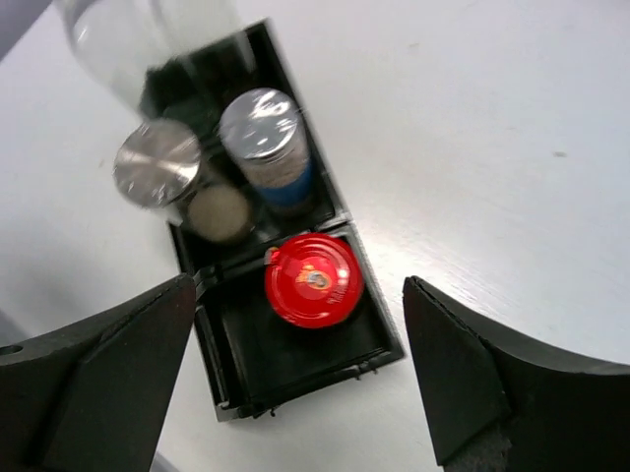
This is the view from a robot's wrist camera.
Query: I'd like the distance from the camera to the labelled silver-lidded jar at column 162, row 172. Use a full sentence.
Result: The distance from the camera to the labelled silver-lidded jar at column 162, row 172 is 28.1 cm.
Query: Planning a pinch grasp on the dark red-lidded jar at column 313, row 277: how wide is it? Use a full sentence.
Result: The dark red-lidded jar at column 313, row 277 has a width of 6.5 cm.
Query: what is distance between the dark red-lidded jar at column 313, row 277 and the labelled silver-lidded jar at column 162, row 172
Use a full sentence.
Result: The actual distance between the dark red-lidded jar at column 313, row 277 and the labelled silver-lidded jar at column 162, row 172 is close to 13.5 cm.
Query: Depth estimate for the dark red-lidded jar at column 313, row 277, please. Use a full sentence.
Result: In this image, the depth of the dark red-lidded jar at column 313, row 277 is roughly 26.2 cm.
